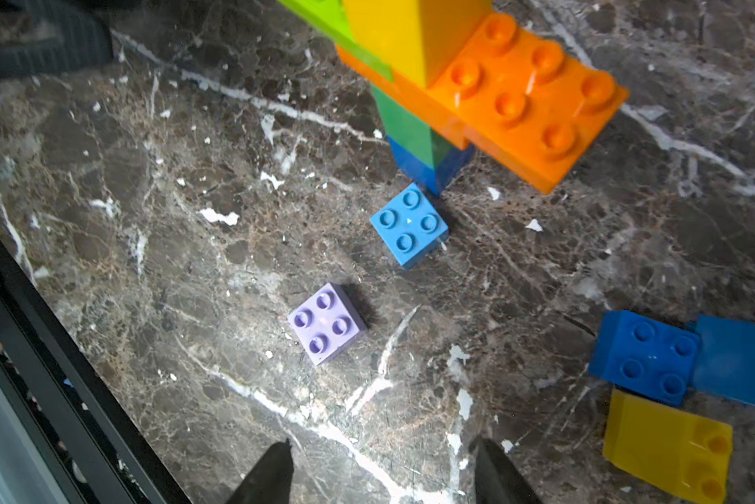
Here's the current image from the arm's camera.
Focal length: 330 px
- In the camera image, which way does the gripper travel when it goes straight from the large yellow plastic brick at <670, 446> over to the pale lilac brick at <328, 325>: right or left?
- left
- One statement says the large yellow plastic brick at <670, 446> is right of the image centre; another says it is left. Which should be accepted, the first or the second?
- the first
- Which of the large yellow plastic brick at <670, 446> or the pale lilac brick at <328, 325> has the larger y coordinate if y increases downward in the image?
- the large yellow plastic brick
